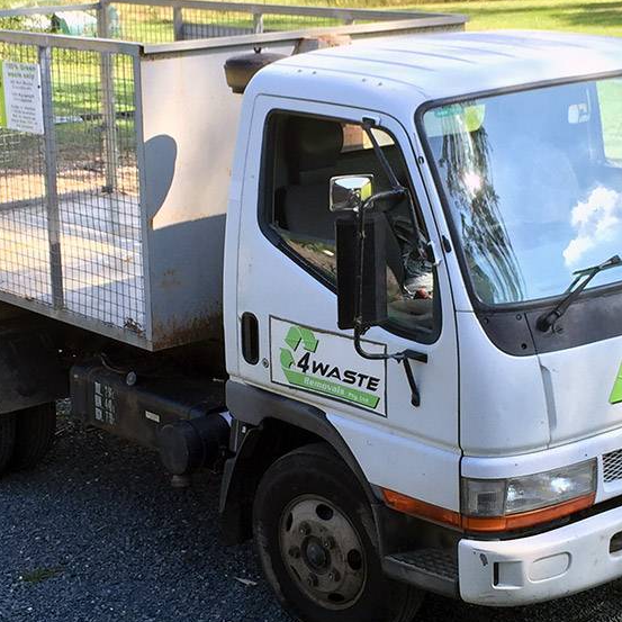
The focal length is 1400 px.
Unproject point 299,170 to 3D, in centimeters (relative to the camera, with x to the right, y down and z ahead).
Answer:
(-4, -53, 525)

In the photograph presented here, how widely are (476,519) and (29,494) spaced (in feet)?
10.6

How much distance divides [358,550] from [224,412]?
107cm

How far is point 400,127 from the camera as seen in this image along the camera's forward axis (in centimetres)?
473

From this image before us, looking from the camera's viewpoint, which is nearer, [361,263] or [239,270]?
[361,263]

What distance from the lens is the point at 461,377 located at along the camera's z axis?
450 cm

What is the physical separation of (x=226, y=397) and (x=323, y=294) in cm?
80

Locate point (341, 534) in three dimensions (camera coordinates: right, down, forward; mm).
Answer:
(112, 829, 5188)

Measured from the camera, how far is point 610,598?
5623 millimetres

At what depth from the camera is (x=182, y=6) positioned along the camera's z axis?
818 centimetres

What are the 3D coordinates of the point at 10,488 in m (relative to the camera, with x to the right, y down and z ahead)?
(-1.56, 0.92, 7.24)

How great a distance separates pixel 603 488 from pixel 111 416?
2.55 metres

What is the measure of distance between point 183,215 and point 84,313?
0.80 m

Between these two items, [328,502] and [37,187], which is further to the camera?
[37,187]

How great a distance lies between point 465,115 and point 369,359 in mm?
900

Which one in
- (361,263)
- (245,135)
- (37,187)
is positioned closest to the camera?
(361,263)

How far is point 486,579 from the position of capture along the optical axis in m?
4.57

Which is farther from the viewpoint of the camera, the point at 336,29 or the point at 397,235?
the point at 336,29

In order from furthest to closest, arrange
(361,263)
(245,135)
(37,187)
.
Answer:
1. (37,187)
2. (245,135)
3. (361,263)

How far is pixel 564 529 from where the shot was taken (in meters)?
4.62

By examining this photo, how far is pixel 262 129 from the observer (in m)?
5.24

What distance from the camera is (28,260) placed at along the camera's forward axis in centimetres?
662

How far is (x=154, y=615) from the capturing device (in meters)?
5.73
